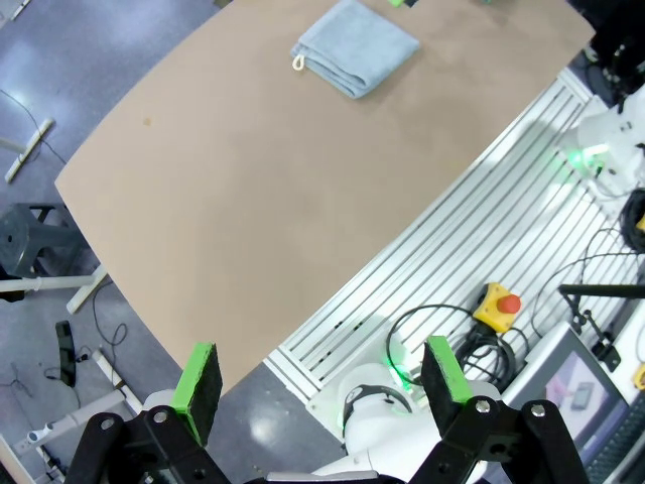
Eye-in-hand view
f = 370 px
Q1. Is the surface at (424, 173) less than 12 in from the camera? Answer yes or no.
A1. no

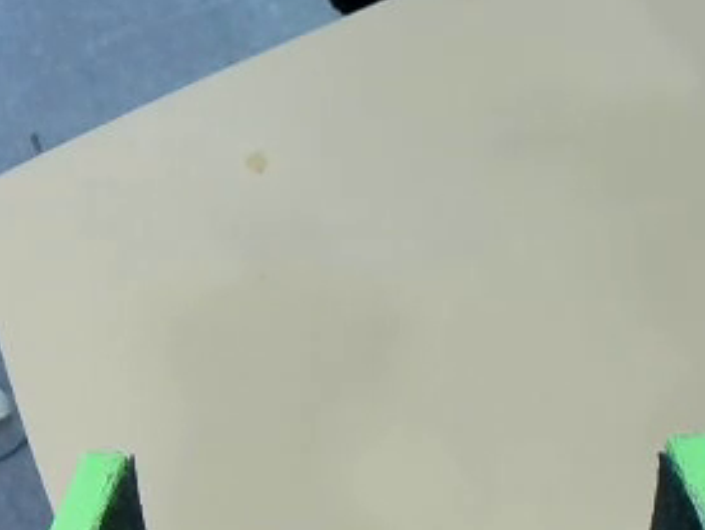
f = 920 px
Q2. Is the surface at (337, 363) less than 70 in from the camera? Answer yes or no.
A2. yes

